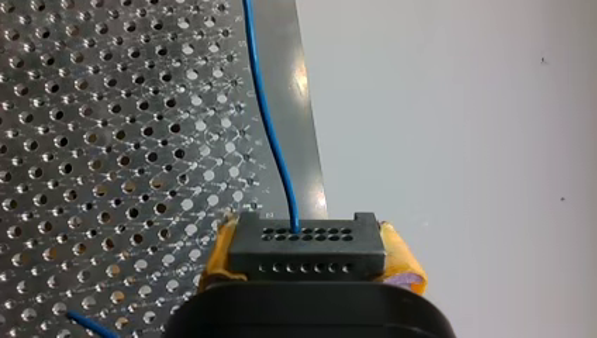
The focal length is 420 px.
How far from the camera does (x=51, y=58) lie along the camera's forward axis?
12.31 inches

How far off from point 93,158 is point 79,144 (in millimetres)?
14

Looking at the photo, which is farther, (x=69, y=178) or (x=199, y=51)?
(x=199, y=51)

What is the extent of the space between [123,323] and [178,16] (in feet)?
0.780

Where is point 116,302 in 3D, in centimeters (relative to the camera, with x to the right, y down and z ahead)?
(-13.8, 9.1, 31.9)

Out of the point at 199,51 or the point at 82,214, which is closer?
the point at 82,214

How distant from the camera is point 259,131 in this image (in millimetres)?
344

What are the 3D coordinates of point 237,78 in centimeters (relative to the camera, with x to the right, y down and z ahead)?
(-5.1, -8.3, 34.1)

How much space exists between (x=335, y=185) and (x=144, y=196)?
6.74 inches

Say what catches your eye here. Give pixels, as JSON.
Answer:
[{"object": "black connector", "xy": [303, 247]}, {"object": "blue cable", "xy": [271, 134]}]

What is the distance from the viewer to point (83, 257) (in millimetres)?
313

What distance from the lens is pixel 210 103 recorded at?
0.335 meters

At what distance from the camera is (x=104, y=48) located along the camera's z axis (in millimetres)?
318

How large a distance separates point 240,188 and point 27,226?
15.4cm

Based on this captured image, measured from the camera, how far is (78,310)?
0.311 m

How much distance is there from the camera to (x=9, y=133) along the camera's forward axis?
305 mm

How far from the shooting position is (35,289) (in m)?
0.305
